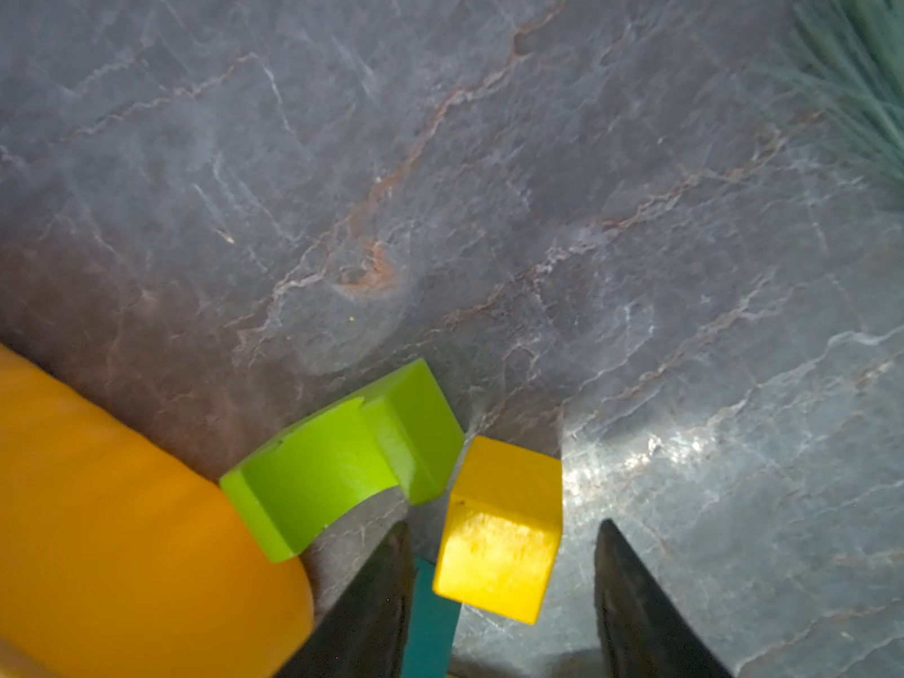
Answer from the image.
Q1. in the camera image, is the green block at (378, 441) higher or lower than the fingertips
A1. Higher.

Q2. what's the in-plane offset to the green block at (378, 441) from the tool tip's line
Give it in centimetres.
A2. Left by 3.1 centimeters, up by 2.3 centimeters.

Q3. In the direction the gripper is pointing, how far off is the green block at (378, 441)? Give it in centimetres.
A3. Roughly 1.0 centimeters.

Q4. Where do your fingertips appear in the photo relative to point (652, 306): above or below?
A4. Below.

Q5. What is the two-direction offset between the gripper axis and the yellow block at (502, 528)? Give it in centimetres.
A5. Right by 0.0 centimeters, up by 0.5 centimeters.

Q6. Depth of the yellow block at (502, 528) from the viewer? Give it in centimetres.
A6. Roughly 9.4 centimeters.

